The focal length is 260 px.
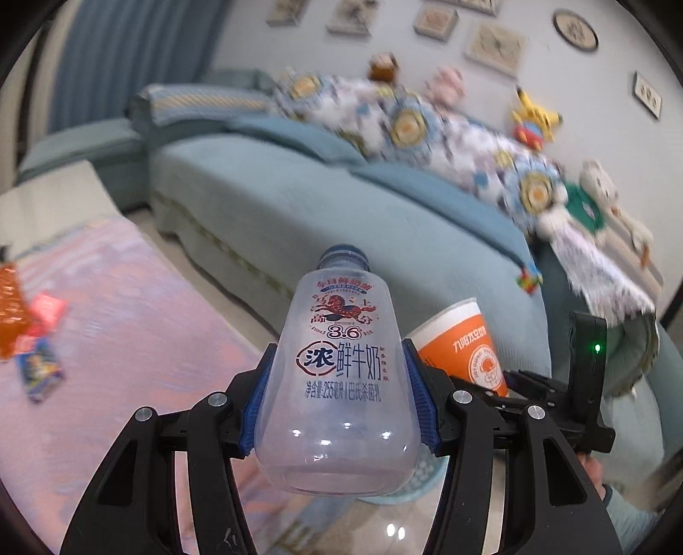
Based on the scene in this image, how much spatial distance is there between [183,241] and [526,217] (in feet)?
4.293

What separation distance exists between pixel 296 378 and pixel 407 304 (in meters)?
0.456

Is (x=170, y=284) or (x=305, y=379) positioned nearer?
(x=305, y=379)

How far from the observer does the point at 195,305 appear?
0.285m

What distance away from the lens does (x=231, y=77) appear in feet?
4.435

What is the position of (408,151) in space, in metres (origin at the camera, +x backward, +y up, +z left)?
(-0.920, 0.516, -0.263)

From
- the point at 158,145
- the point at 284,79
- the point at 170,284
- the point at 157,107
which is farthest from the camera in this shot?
the point at 284,79

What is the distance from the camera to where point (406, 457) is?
68mm

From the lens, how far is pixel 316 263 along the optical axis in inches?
22.87

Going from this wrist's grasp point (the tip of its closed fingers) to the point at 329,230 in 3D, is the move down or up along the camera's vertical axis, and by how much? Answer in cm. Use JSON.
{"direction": "up", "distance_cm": 14.6}

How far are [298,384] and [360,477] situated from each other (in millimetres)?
38

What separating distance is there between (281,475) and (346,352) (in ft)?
0.163

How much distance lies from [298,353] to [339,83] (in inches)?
51.47

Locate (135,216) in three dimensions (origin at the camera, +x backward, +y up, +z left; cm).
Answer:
(-103.0, 34.9, 106.9)

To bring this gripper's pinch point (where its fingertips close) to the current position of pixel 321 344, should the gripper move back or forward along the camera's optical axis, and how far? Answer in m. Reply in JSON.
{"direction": "back", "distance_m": 0.037}

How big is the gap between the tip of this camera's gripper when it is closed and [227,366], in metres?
0.166

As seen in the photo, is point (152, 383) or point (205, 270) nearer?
point (152, 383)

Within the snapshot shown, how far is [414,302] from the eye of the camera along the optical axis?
1.654 feet

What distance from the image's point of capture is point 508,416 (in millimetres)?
66

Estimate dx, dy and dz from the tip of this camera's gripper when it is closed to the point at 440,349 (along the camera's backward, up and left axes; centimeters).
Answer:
(-9.1, -2.5, -9.0)

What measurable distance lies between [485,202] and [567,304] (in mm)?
480

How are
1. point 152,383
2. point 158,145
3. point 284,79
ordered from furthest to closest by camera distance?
point 284,79 > point 158,145 > point 152,383

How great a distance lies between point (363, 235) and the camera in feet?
1.812

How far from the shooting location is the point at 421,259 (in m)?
0.542

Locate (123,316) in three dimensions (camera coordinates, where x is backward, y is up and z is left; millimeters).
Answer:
(-229, -39, 255)

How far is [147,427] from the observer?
5.4 centimetres
